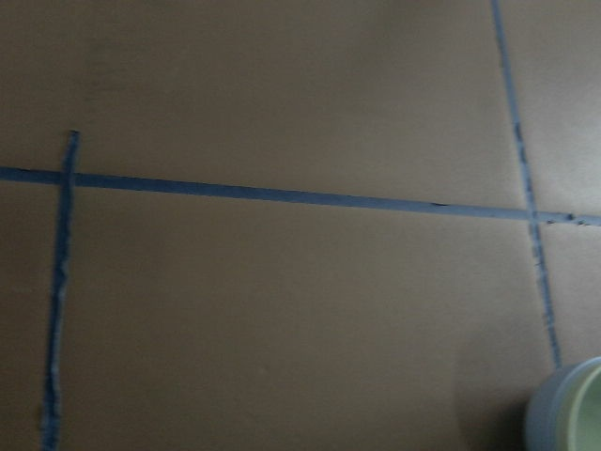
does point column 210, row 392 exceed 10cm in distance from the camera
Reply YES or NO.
YES
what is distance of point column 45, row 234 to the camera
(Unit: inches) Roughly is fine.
Around 12in.
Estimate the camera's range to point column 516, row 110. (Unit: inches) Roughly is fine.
Depth: 17in.
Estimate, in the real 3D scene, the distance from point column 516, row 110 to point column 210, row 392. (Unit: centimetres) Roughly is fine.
About 38cm, straight-line.
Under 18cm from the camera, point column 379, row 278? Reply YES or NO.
NO
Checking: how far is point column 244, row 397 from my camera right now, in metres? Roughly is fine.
Somewhere near 0.31m.
